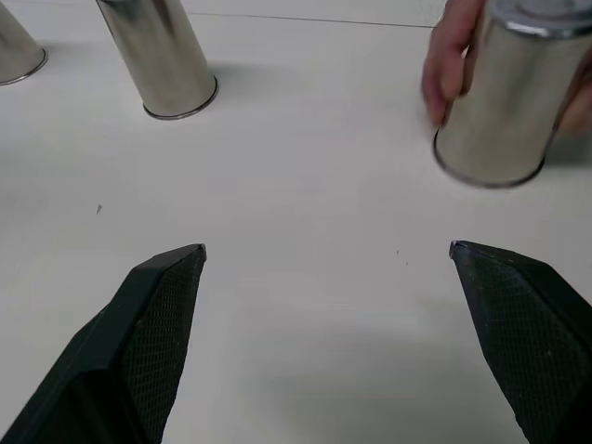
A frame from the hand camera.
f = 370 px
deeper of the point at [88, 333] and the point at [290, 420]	The point at [290, 420].
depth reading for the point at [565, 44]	0.145 metres.
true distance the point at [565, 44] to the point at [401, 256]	0.109 metres.
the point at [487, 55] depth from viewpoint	0.164 metres.
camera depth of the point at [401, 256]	0.178 metres.
